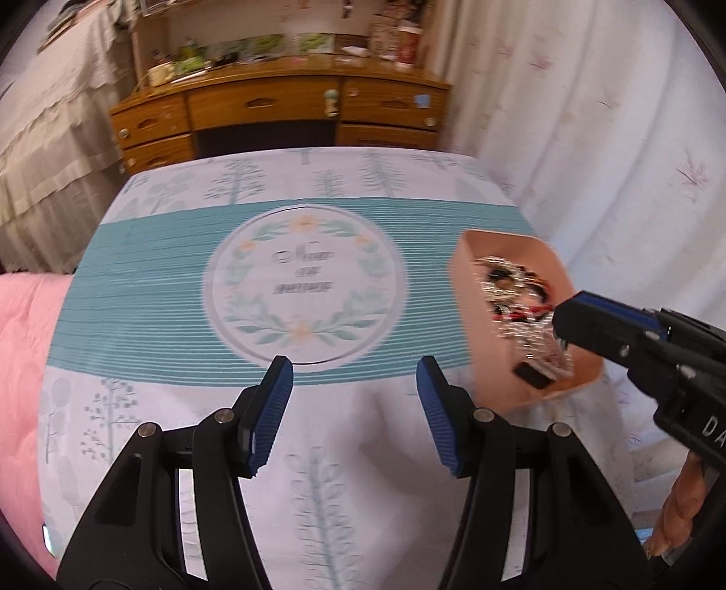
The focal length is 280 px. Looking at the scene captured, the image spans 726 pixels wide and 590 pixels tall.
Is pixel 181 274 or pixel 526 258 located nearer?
pixel 181 274

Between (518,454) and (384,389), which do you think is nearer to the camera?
(518,454)

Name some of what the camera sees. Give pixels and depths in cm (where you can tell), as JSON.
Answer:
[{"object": "pink quilt", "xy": [23, 345]}, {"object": "round wreath emblem", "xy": [303, 291], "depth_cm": 26.2}, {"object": "tablecloth", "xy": [150, 291], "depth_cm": 24.3}]

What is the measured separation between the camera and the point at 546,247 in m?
0.272

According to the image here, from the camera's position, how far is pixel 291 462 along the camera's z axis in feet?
0.564

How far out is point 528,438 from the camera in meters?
0.064

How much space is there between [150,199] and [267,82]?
0.580 m

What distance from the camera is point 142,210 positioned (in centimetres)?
31.9

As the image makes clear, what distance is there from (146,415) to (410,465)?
223mm

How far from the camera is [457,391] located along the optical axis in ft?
0.299

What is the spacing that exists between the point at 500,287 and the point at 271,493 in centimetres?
28.2

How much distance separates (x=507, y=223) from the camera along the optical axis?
36.6cm

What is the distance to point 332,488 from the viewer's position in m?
0.163

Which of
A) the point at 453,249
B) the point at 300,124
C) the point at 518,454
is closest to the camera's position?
the point at 518,454

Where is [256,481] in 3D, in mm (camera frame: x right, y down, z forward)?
(-73, 145, 159)

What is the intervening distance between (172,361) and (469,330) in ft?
0.892

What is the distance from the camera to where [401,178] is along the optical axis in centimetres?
39.9

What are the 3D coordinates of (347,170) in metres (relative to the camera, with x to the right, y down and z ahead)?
(-0.013, -0.172, 0.396)
